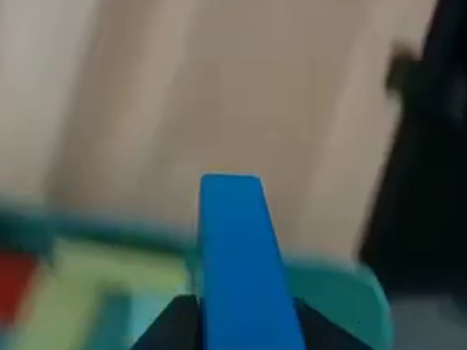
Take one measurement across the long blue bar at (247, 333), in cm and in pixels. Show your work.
Physical span ≈ 1.4 cm
Opposite edges: (201, 334), (300, 332)
Span in the image = √((300 − 201)² + (334 − 332)²) = 99 px
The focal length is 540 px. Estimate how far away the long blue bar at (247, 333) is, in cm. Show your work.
Distance = focal length × physical span / span in the image = 540 × 1.4 / 99 = 7.6 cm
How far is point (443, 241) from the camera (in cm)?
34.3
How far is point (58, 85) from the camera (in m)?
0.247
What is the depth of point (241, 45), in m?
0.275
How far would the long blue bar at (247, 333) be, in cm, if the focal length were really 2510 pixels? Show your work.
Distance = focal length × physical span / span in the image = 2510 × 1.4 / 99 = 35.5 cm
